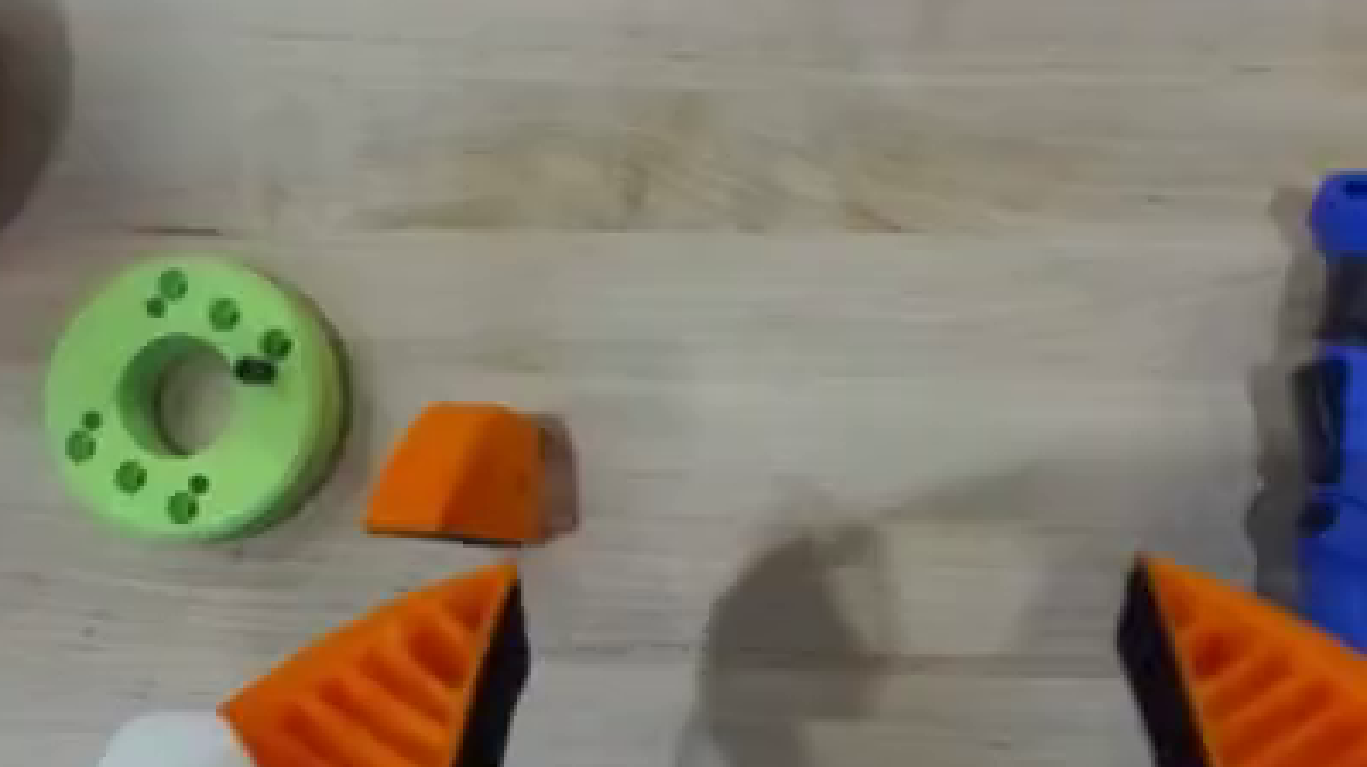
the green disc at (186, 306) measured width (millimeters):
91
the green disc at (186, 306) distance from viewpoint (millimeters):
384
